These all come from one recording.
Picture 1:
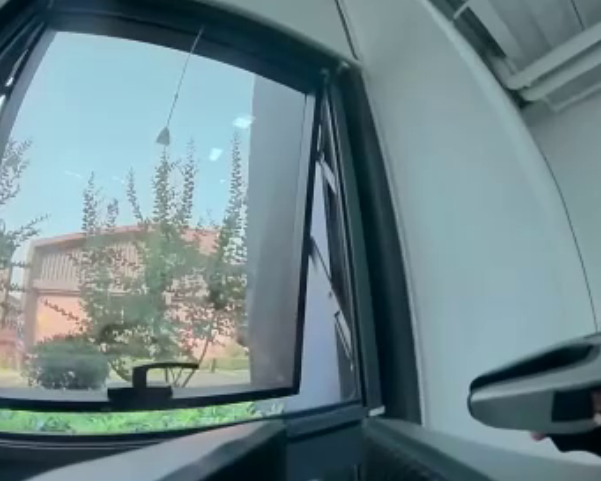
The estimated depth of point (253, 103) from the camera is 623mm.
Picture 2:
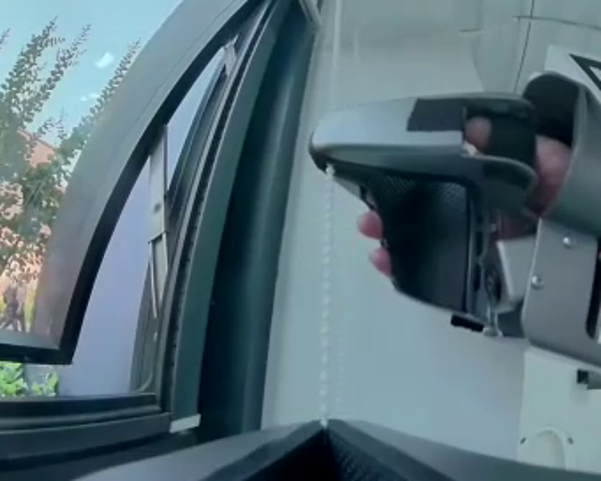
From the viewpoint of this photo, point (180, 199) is 297mm away.
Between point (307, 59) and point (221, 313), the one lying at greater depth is point (307, 59).
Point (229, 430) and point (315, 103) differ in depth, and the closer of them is point (229, 430).
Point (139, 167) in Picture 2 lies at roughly 353mm from the camera.
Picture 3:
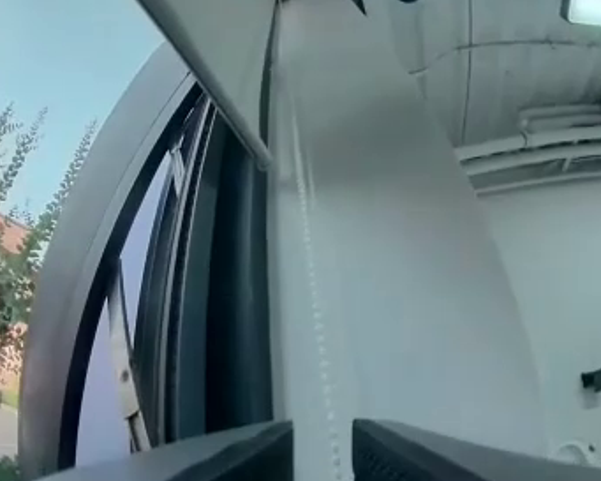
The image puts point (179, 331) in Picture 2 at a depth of 193mm.
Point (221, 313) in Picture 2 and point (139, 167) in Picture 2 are 256mm apart.
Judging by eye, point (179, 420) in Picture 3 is 157mm from the camera.
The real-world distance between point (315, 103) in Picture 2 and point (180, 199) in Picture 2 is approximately 219mm.
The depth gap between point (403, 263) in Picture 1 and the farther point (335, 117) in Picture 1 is 132mm.
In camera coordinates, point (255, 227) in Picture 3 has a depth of 291mm.
